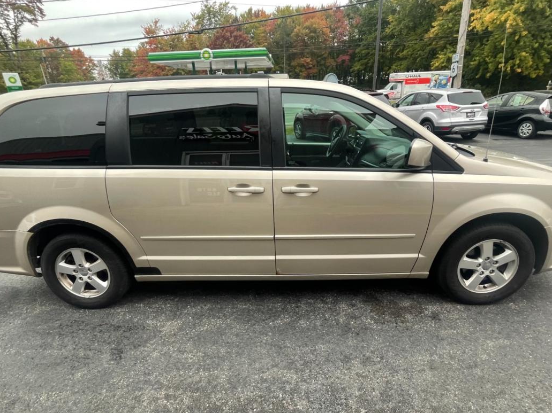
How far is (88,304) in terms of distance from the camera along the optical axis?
3004 mm

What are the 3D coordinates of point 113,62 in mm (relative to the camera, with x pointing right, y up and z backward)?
(-31045, 27322, -70093)

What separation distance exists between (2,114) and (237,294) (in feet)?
7.72

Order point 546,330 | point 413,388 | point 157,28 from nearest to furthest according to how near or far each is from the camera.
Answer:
point 413,388 < point 546,330 < point 157,28

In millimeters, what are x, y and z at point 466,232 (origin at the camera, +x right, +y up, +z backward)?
(1478, -205, -2733)

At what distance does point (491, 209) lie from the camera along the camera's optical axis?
2644 mm

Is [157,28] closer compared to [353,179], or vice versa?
[353,179]

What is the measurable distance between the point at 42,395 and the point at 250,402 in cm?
128

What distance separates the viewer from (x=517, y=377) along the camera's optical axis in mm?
2100

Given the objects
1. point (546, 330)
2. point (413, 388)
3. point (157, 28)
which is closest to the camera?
point (413, 388)

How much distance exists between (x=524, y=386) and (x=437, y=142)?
5.64ft

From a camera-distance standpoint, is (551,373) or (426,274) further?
(426,274)

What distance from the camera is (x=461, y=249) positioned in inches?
108

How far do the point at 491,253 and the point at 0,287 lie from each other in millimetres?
4514

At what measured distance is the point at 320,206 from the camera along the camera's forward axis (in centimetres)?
265

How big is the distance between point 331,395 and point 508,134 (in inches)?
555

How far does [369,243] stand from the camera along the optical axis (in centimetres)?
276

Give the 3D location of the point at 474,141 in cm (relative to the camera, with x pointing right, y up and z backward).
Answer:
(668, 215, -1199)

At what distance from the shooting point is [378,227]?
8.88 ft

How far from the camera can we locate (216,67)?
35.1 ft

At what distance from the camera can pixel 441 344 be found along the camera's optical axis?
2.42 meters

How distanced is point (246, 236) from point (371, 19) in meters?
52.1
